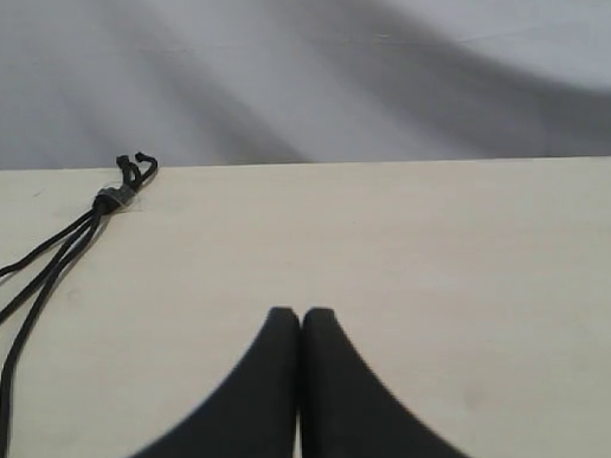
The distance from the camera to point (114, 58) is 1094 mm.
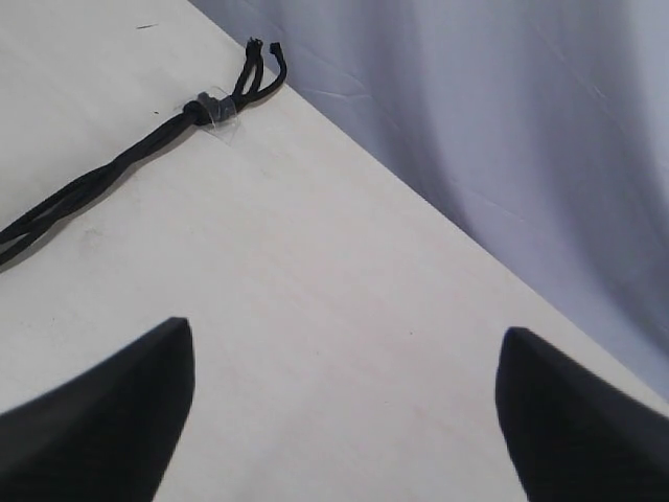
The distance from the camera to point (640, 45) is 675 mm.
